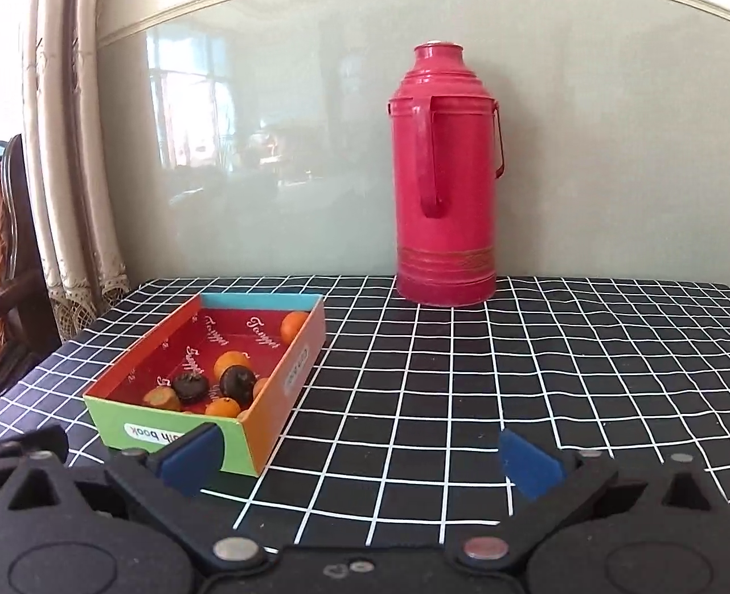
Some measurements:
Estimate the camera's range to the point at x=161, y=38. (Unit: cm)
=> About 63 centimetres from the camera.
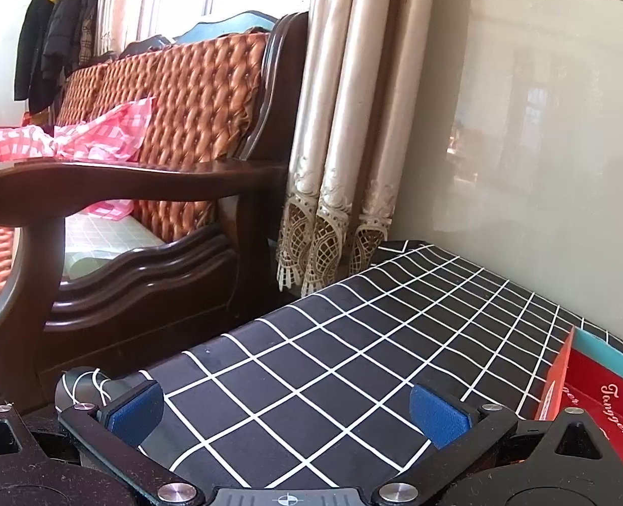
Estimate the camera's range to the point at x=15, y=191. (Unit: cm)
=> About 33 centimetres from the camera.
